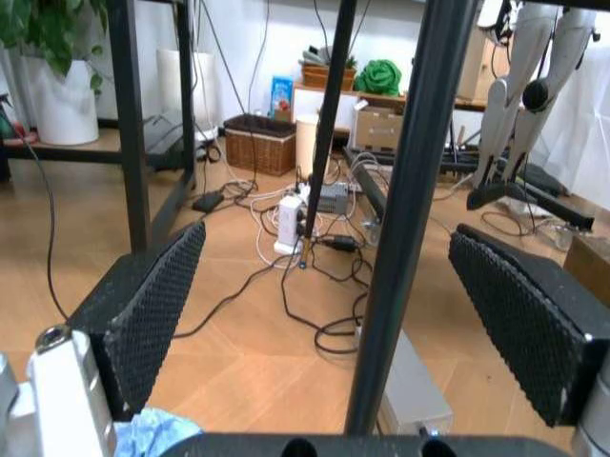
### Which is closest to the camera between the spot at (x=373, y=24) and the spot at (x=258, y=266)? Answer in JSON.
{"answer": "spot at (x=258, y=266)"}

### Does the spot at (x=354, y=71) sit beyond the 5 m mark from the camera? Answer in JSON.
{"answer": false}

### What's the depth of the spot at (x=426, y=125) in this frame, in m? No need to be exact. Answer in JSON.
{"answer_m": 0.3}

### How far is the spot at (x=396, y=331) away from the spot at (x=373, y=24), in m? No need to be exact. Answer in JSON.
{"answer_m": 2.5}

### The spot at (x=80, y=203) — depth, in m? No need to be exact. Answer in JSON.
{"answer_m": 1.4}

### How far do you reckon the spot at (x=354, y=71) is from the spot at (x=258, y=266), in m? No need to be exact. Answer in JSON.
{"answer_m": 1.6}

### What's the camera's distance to the spot at (x=396, y=331), in m? No need to be exact. Answer in JSON.
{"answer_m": 0.4}

